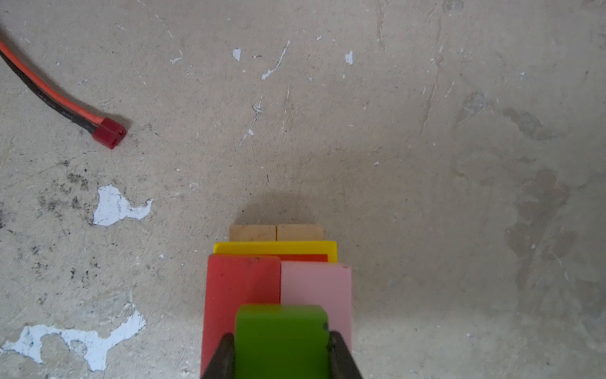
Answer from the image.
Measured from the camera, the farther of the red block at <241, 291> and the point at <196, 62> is the point at <196, 62>.
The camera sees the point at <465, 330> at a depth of 0.166 m.
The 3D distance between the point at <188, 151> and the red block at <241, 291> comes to 0.086 m.
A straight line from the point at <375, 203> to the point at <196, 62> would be 0.135 m long.
